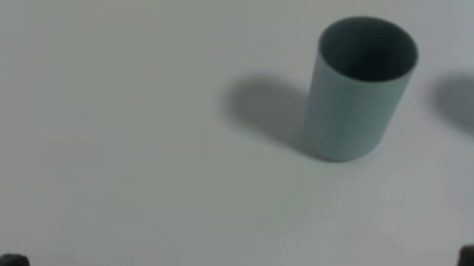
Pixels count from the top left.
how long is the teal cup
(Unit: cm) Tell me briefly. About 11.1 centimeters, I think.
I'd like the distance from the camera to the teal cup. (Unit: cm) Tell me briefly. Its depth is about 38.9 centimeters.
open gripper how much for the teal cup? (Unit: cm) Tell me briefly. Maybe 6.3 centimeters.
